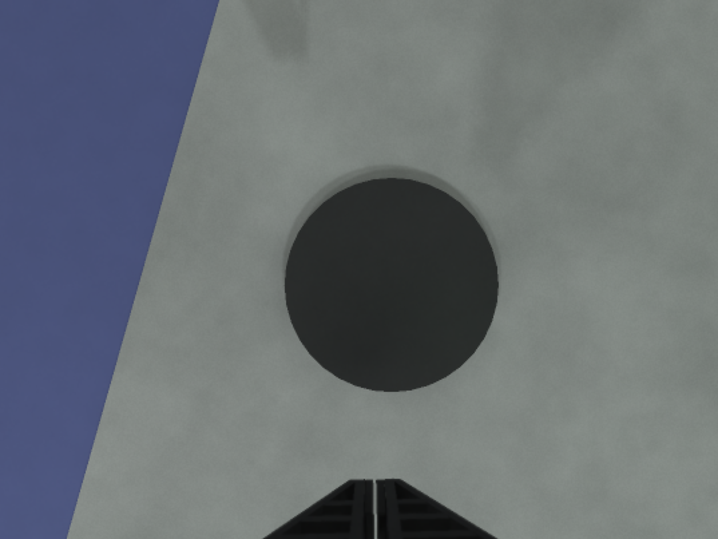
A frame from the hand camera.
[request] What is the distance between the camera and the coaster at <391, 285>?
[reply] 24.3 centimeters
[request] So how far is the coaster at <391, 285> from point <197, 56>?
[reply] 12.6 centimeters
[request] From this vantage point, how far off is point <528, 52>?
[reply] 24.7 centimeters
[request] How far from the camera would you say point <428, 179> is?
[reply] 24.8 centimeters
[request] What is the depth value of point <293, 407>?
[reply] 24.8 centimeters
[request] Checking: how far is point <471, 310> from my camera right now?
[reply] 24.3 centimeters
